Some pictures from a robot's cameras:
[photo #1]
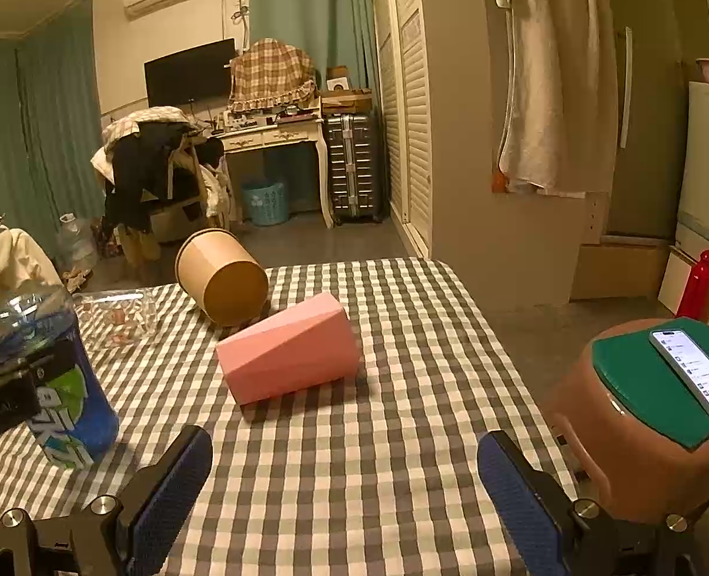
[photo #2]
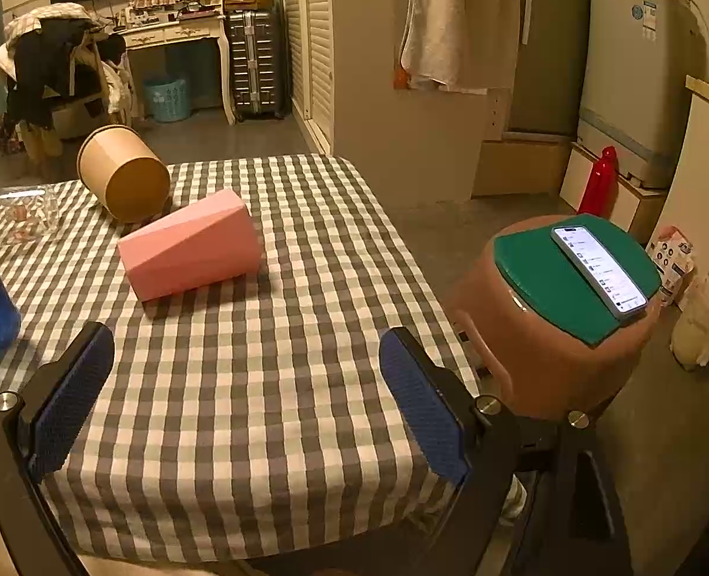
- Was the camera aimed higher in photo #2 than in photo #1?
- No.
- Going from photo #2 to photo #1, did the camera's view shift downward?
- No.
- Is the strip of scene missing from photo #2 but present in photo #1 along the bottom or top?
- Top.
